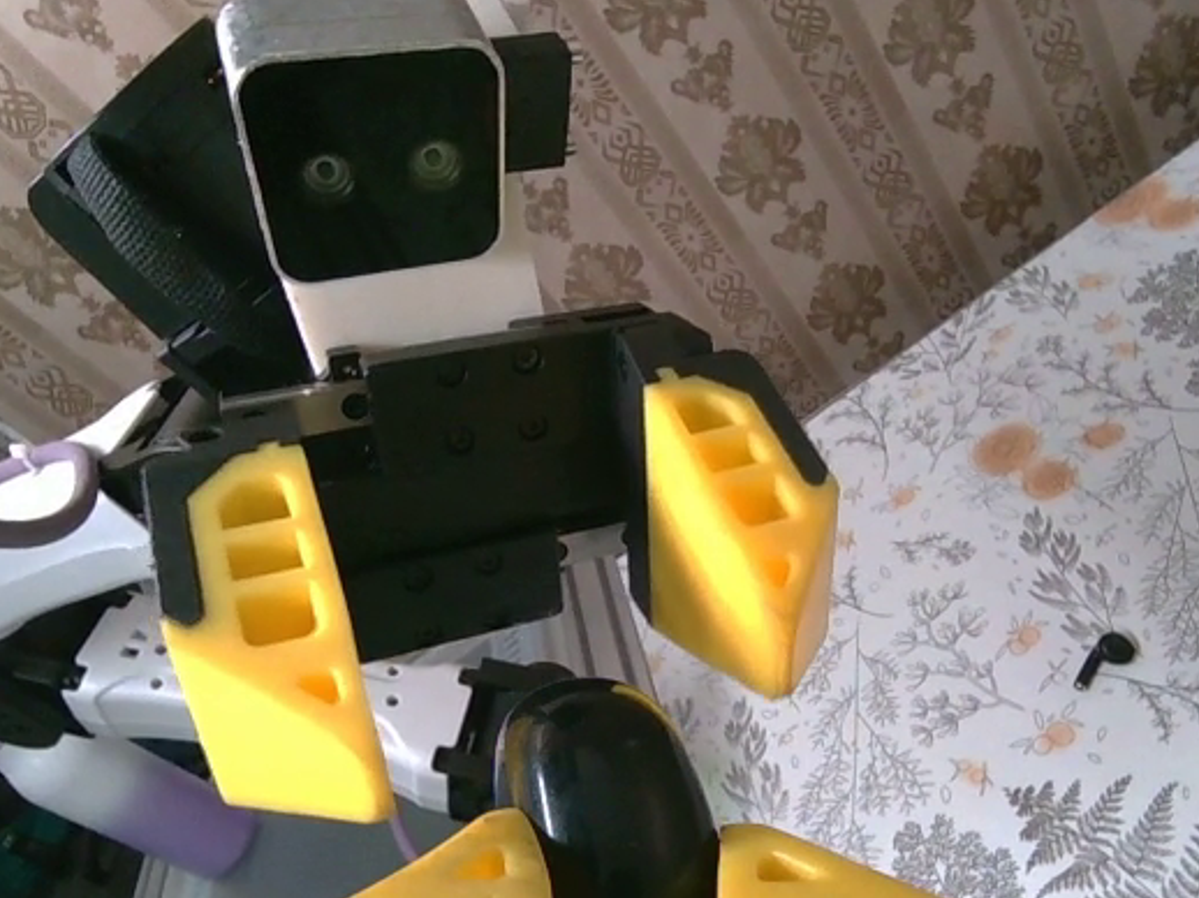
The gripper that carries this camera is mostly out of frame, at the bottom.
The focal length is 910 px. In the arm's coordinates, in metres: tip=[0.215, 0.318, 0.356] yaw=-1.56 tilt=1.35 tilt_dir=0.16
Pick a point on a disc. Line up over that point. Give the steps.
Disc: at (605, 806)
Going straight down, the gripper lands at: (633, 871)
Gap right in the picture ≈ 0.005 m (measured parallel to the ground, though from here the point appears left of the landing spot)
Gap up in the picture ≈ 0.000 m
Picture right, in the arm's axes = (cos(yaw), sin(yaw)) = (cos(-1.56), sin(-1.56)) = (0.011, -1.000)
Picture up, in the arm's axes = (-sin(yaw), cos(yaw)) = (1.000, 0.011)
Move = gap right × picture right + gap up × picture up = 0.005 × (0.011, -1.000) + 0.000 × (1.000, 0.011) = (0.000, -0.005) m
Target = tip + move = (0.215, 0.318) + (0.000, -0.005) = (0.215, 0.313) m
Distance to move = √(0.000² + (-0.005)²) = 0.005 m
Already lined up (within 0.02 m)? 0.005 < 0.02, so yes
